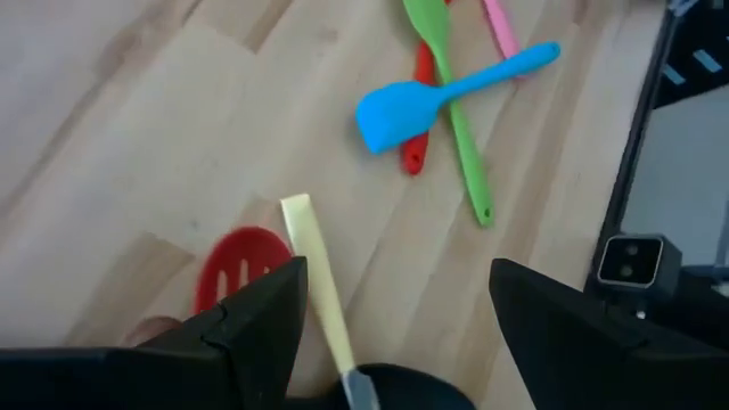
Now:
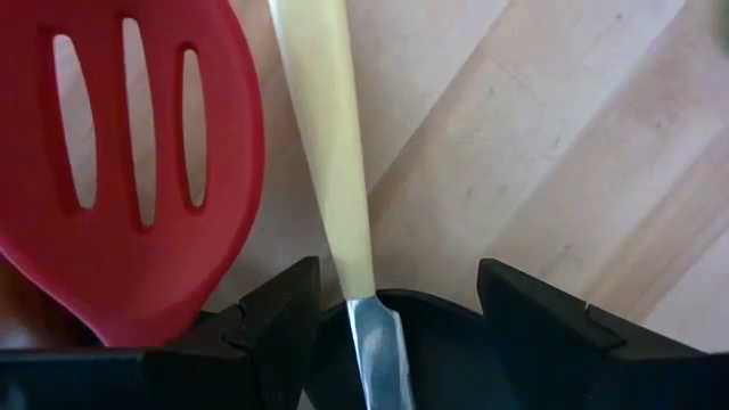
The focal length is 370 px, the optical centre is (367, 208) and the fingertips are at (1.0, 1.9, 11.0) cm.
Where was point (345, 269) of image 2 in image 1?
[337, 353]
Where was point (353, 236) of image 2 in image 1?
[338, 331]
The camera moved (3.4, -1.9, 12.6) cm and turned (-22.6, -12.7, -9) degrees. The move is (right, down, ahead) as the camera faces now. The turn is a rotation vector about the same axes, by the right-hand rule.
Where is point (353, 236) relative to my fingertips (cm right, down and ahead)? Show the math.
Same point in image 1: (338, 331)
Lens distortion: small
Corrected for the turn = (338, 331) rotated by (22.6, 12.7, 9) degrees = (414, 182)
Disparity in x = 414 - 353 = 61 px
Pixels from centre = 414 - 367 = 47 px
Depth = (focal length * move right - pixels from centre * move ahead) / disparity = (370 * 3.4 - 47 * 12.6) / 61 = (1258 - 592.2) / 61 = 665.8 / 61 = 10.9 cm
Right of the camera = (x - centre x) * depth / focal length = (353 - 367) * 10.9 / 370 = -0.4 cm
Down from the camera = (y - centre y) * depth / focal length = (236 - 208) * 10.9 / 370 = 0.8 cm
From the fingertips = (right, down, depth) - fingertips = (-0.4, 0.8, 10.9) - (1.0, 1.9, 11.0) = (-1.4, -1.1, -0.1) cm
If I closed now, would that point be between the fingertips? maybe
